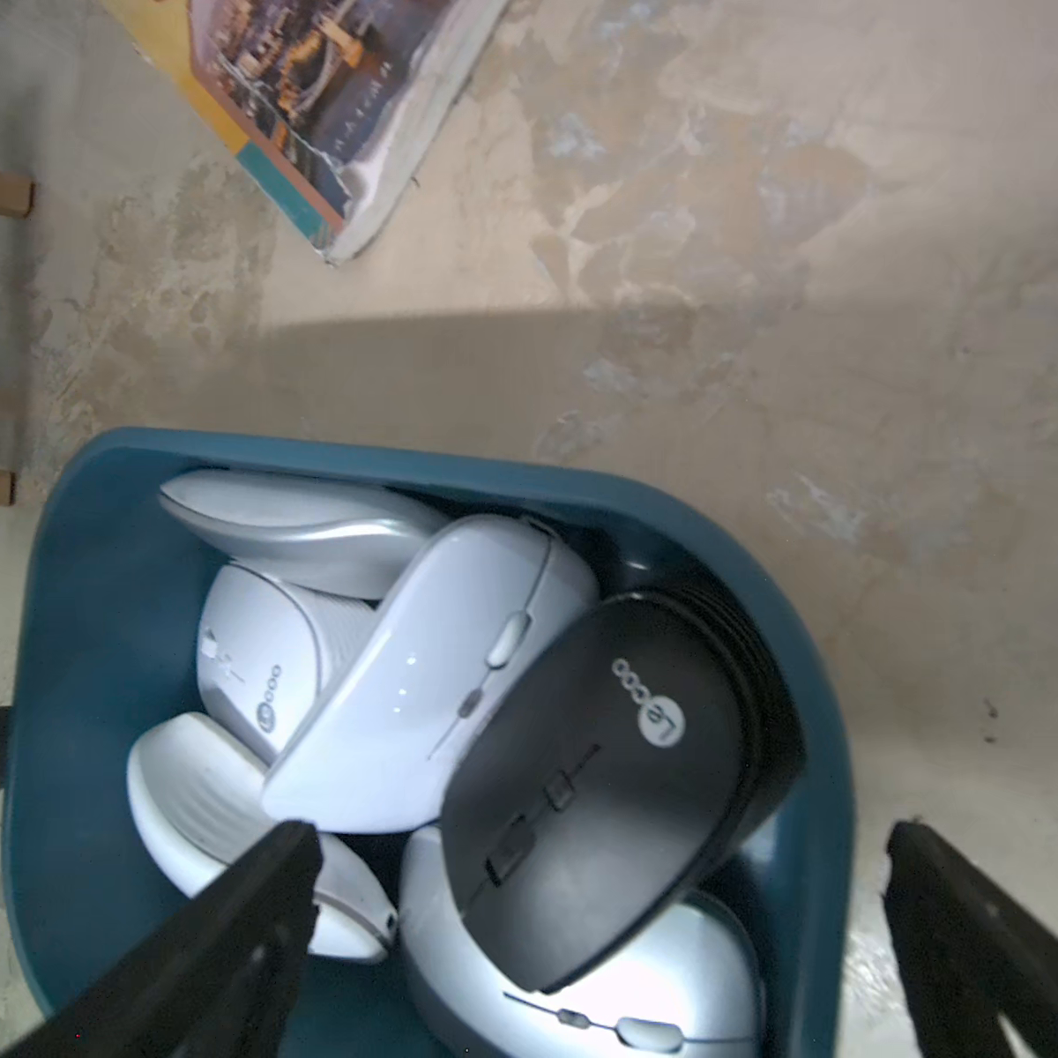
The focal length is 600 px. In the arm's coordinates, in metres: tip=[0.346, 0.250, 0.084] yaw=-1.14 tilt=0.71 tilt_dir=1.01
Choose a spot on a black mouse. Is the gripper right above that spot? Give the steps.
Black mouse: pixel (637, 755)
Going straight down, the gripper lands at: (719, 755)
Gap right in the image ~ -0.003 m
Gap up in the image ~ 0.010 m
Image right, in the arm's axes = (cos(yaw), sin(yaw)) = (cos(-1.14), sin(-1.14)) = (0.418, -0.909)
Image up, in the arm's axes = (-sin(yaw), cos(yaw)) = (0.909, 0.418)
Move = gap right * image right + gap up * image up = -0.003 * (0.418, -0.909) + 0.010 * (0.909, 0.418) = (0.008, 0.007) m
New position = tip + move = (0.346, 0.250) + (0.008, 0.007) = (0.354, 0.257) m
Distance to move = sqrt(0.008**2 + 0.007**2) = 0.011 m
Lined up (within 0.02 m)? 0.011 < 0.02, so yes
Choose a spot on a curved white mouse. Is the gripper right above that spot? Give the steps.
Curved white mouse: pixel (196, 777)
Going straight down, the gripper lands at: (719, 755)
Gap right in the image ~ -0.145 m
Gap up in the image ~ -0.011 m
Image right, in the arm's axes = (cos(yaw), sin(yaw)) = (cos(-1.14), sin(-1.14)) = (0.418, -0.909)
Image up, in the arm's axes = (-sin(yaw), cos(yaw)) = (0.909, 0.418)
Move = gap right * image right + gap up * image up = -0.145 * (0.418, -0.909) + (-0.011) * (0.909, 0.418) = (-0.071, 0.127) m
New position = tip + move = (0.346, 0.250) + (-0.071, 0.127) = (0.275, 0.377) m
Distance to move = sqrt((-0.071)**2 + 0.127**2) = 0.145 m
Lined up (within 0.02 m)? 0.145 >= 0.02, so no
